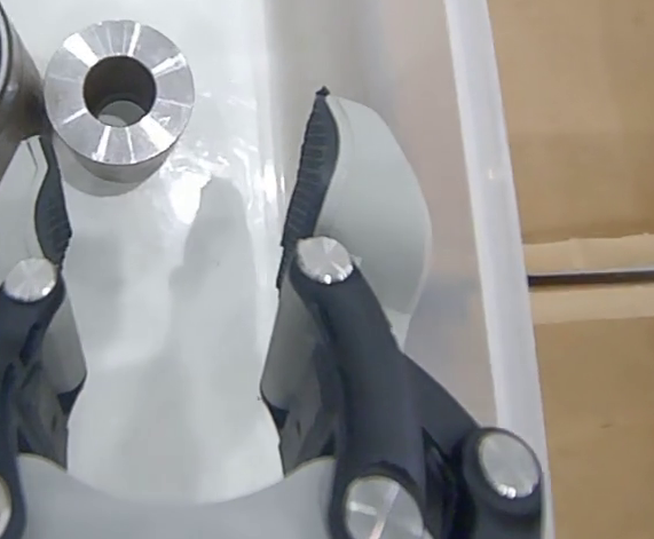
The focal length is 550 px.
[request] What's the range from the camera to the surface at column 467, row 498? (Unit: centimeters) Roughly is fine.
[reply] About 8 centimeters
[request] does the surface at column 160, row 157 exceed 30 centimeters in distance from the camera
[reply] No
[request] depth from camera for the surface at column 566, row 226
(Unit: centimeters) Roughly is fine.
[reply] About 23 centimeters
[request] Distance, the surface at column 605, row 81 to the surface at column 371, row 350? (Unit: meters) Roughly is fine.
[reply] About 0.20 meters
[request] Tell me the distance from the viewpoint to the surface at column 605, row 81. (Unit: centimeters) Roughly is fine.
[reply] About 23 centimeters
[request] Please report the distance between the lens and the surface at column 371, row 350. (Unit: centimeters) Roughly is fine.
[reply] About 8 centimeters
